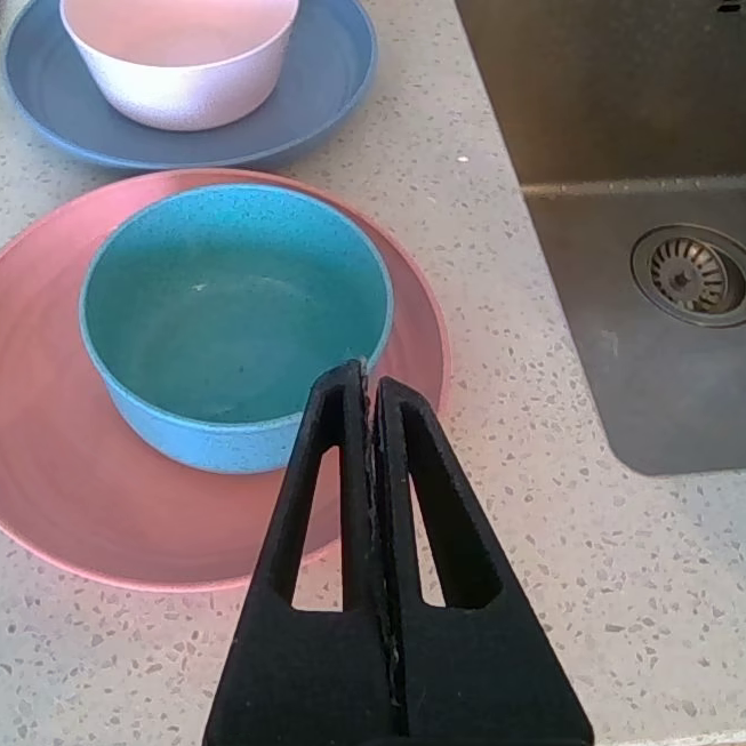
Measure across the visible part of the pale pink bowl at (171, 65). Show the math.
True span ≈ 9.4 cm
Endpoints: (87, 65), (281, 65)
Apparent span = 281 - 87 = 194 px
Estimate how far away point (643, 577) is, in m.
0.27
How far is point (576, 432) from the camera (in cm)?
30.1
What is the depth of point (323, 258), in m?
0.29
